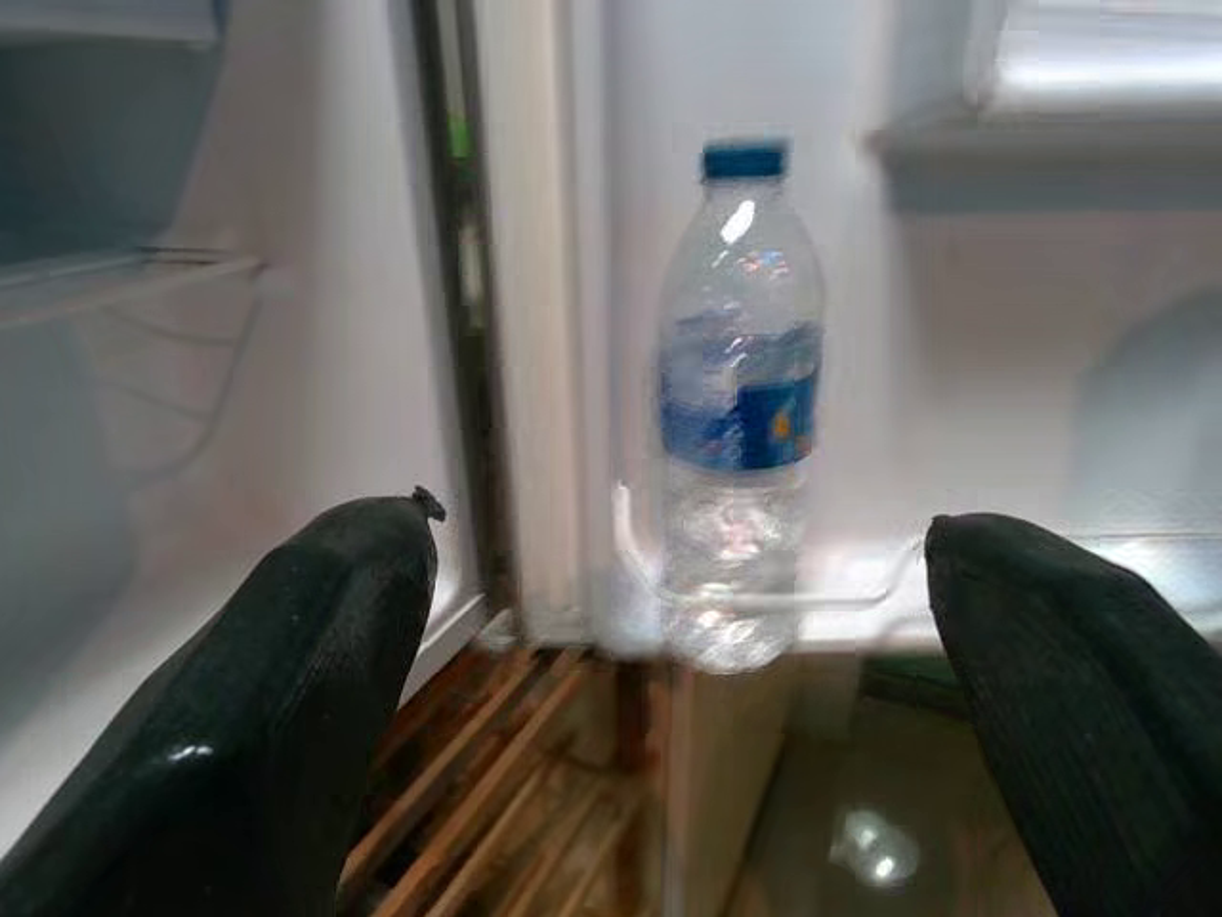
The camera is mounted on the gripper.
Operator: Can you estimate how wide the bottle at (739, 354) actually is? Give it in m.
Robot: 0.058 m
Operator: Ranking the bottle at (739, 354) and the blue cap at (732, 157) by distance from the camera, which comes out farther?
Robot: the bottle
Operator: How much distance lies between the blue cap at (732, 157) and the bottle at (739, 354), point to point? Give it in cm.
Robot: 6.5 cm
